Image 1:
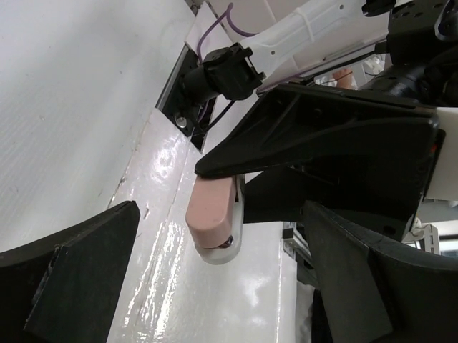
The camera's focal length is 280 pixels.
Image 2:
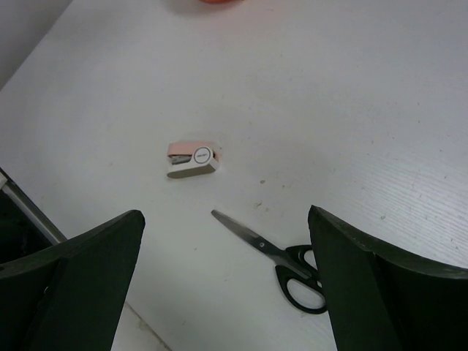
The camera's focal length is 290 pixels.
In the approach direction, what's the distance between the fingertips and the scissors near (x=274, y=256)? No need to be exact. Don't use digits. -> five centimetres
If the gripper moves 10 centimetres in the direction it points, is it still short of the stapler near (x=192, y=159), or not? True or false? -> true
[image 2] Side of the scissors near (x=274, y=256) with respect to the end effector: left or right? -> right
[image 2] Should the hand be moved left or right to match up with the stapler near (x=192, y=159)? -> left
